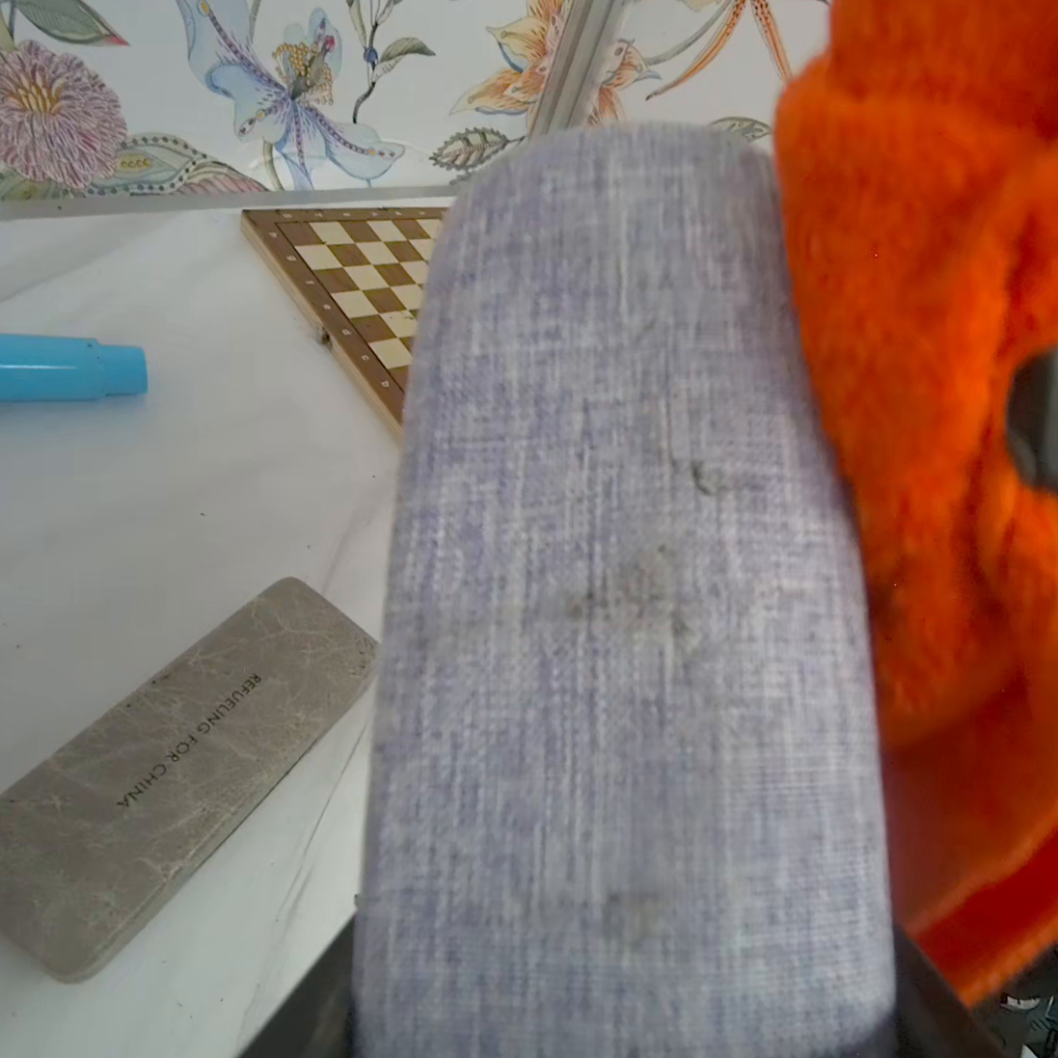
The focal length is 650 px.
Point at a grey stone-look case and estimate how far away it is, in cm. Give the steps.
Pixel: (153, 783)
Opposite edges: (106, 712), (231, 834)
Apparent span = sqrt((231 - 106)^2 + (834 - 712)^2) = 175 px
Real span ≈ 6.9 cm
Distance from the camera = focal length * real span / apparent span = 650 * 6.9 / 175 = 25.6 cm
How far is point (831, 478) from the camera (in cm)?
7.5
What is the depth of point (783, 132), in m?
0.073
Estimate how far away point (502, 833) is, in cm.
6.7
